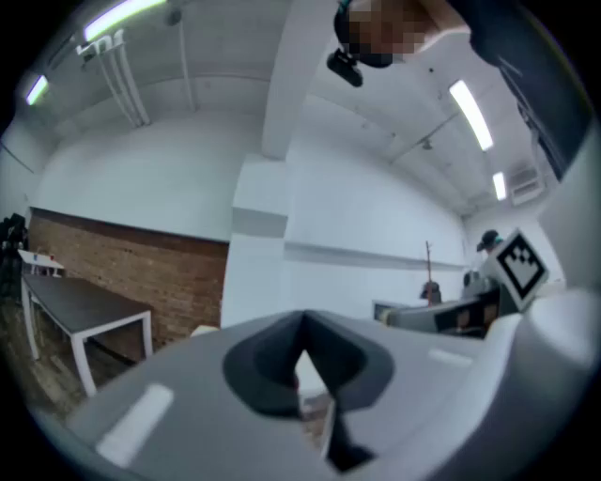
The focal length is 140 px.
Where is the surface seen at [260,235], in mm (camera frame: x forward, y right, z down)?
(1033, -306, -38)

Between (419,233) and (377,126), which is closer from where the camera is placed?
(377,126)

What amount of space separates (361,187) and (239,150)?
1.379 metres

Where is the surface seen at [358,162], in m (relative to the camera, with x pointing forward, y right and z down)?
(1.652, 0.744, -1.020)

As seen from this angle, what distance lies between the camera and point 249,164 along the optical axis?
0.981 m

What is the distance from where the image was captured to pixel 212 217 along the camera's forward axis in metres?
1.000

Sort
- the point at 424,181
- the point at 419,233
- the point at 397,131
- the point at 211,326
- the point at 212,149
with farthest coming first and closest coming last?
the point at 424,181 → the point at 419,233 → the point at 397,131 → the point at 212,149 → the point at 211,326

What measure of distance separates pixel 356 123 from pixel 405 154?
942 millimetres

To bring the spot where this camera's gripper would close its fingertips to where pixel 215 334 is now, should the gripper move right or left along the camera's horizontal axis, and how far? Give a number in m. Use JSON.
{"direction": "left", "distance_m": 0.052}

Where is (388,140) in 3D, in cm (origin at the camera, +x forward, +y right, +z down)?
(164.2, 128.3, -148.3)

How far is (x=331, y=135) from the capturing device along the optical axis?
1.641m

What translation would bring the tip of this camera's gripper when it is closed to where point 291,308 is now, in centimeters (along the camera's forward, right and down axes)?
(103.4, -9.4, 53.3)

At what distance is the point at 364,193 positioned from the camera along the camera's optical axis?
5.027 feet

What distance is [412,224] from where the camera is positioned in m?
1.744

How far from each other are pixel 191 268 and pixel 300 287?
37.40 inches

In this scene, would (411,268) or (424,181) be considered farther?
(424,181)

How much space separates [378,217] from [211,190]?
172.5cm

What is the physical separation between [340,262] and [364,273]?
1.098 ft

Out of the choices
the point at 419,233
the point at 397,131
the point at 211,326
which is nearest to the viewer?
the point at 211,326

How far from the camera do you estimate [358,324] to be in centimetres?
7.6

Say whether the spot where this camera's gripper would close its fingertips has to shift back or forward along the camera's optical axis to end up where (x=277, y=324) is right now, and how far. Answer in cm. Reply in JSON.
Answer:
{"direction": "back", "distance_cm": 2.1}

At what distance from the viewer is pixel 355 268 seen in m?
1.425

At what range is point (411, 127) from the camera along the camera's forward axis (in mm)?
1284

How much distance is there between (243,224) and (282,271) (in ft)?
1.676

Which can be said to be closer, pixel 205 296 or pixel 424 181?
pixel 205 296

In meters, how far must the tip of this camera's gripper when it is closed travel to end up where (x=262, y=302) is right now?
0.951

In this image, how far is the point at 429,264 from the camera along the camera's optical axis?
1.462 meters
